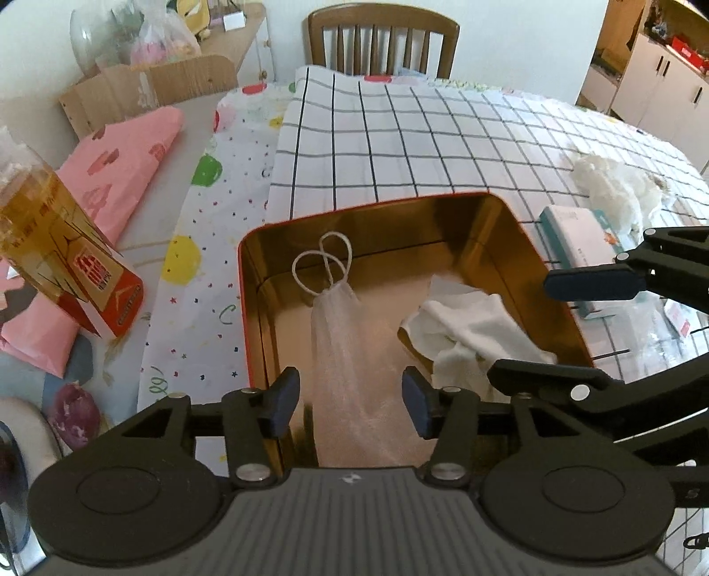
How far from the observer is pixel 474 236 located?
0.247 meters

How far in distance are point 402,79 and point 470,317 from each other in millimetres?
426

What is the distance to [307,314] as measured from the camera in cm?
23.2

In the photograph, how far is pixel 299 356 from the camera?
21.8cm

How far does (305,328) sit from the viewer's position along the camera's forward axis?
22.7 centimetres

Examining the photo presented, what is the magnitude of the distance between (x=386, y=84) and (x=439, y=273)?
13.20 inches

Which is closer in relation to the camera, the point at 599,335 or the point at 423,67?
the point at 599,335

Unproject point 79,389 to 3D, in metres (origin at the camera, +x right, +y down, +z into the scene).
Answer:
(-0.209, 0.072, 0.184)

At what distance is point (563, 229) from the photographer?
25.3 centimetres

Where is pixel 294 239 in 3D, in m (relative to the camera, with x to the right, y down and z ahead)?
(-0.037, -0.036, 0.211)

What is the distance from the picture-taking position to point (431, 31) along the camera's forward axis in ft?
2.393

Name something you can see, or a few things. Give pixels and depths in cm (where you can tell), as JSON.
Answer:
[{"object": "mesh pouch", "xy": [336, 328]}, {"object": "white cloth", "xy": [469, 332], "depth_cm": 17.0}, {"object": "tin", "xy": [509, 231], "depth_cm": 21.0}]

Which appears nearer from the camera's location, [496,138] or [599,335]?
[599,335]

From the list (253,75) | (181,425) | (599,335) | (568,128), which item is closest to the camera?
(181,425)

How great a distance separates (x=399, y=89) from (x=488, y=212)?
0.298m

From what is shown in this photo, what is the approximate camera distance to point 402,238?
240 millimetres

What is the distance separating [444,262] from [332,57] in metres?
0.979

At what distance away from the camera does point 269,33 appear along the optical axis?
79.1 cm
